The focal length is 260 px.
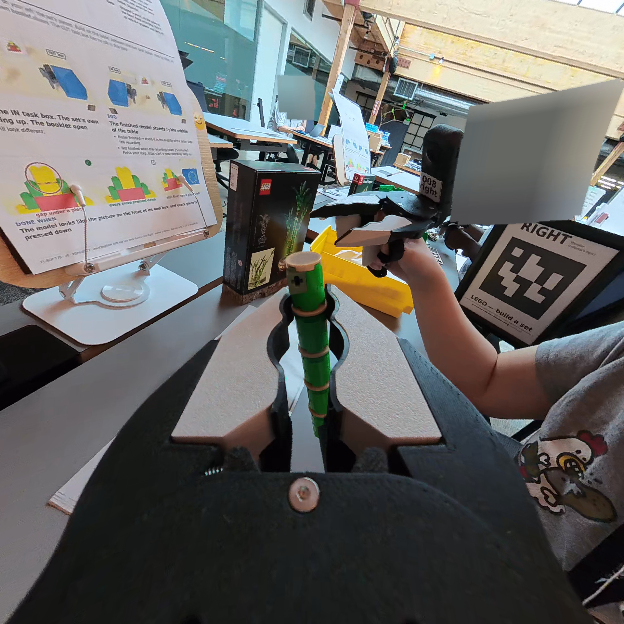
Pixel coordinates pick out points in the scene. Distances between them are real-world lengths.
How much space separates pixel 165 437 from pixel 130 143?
431 mm

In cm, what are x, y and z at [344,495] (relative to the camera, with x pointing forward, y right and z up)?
(5.0, 0.6, -3.5)

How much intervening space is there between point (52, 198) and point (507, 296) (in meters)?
0.884

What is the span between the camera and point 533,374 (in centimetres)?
39.1

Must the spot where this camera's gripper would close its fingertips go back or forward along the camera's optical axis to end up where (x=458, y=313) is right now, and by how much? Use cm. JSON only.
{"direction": "forward", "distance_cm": 26.7}

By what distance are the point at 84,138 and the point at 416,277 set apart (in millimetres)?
457

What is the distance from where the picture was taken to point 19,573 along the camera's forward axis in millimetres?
213

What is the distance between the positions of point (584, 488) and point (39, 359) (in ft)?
2.247

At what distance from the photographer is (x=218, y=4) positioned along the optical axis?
4.077m

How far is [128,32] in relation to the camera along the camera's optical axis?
12.81 inches

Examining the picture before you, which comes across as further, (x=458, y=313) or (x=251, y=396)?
(x=458, y=313)

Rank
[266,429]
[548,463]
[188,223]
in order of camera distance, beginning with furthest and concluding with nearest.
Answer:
1. [188,223]
2. [548,463]
3. [266,429]

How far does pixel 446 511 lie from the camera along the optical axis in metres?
0.048

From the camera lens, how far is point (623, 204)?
263.1 cm

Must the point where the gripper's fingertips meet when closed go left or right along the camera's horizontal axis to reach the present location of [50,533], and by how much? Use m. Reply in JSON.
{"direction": "left", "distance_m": 0.234}

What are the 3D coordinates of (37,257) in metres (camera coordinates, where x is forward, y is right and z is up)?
(0.276, -0.289, 0.057)

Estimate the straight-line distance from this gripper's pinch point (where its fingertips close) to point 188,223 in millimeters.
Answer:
377

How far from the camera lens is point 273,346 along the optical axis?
95 millimetres

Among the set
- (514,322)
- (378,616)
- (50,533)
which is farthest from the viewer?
(514,322)

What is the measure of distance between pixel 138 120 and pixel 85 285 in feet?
0.970

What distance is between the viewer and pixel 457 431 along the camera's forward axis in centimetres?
6.5

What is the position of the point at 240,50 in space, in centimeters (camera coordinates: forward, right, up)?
(472.6, -128.8, 472.5)

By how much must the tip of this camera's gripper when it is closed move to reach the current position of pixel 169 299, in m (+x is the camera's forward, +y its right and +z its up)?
(0.353, -0.275, 0.010)

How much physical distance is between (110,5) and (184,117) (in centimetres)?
12.2

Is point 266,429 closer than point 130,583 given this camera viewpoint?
No

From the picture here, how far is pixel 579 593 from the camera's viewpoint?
251mm

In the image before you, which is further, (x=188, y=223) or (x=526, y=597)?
(x=188, y=223)
